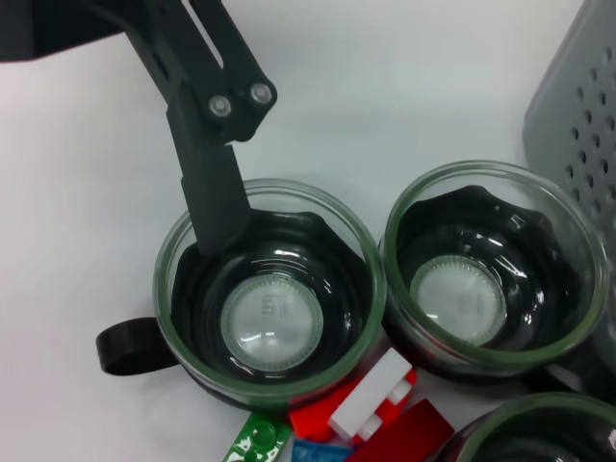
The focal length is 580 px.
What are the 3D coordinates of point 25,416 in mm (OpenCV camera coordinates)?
(-101, 64, 206)

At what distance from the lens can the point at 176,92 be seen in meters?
0.140

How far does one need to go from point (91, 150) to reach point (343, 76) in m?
0.120

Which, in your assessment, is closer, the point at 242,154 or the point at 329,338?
the point at 329,338

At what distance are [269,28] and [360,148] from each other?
0.081m

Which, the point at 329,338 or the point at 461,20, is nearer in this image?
the point at 329,338

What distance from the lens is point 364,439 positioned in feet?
0.621

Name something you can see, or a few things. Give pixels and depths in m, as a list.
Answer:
- white block (372, 404): 0.189 m

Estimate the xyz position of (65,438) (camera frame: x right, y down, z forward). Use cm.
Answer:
(-8.6, 7.1, 20.4)

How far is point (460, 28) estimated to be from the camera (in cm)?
29.8

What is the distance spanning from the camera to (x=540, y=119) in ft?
0.749

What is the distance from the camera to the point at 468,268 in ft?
0.774

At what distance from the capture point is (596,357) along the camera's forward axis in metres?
0.197

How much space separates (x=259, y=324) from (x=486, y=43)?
18.4 centimetres

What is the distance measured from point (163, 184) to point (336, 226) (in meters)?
0.085

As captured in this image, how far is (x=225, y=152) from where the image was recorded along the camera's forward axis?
148mm

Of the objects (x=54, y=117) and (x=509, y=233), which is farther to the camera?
(x=54, y=117)

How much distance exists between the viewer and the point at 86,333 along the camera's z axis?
0.220 meters
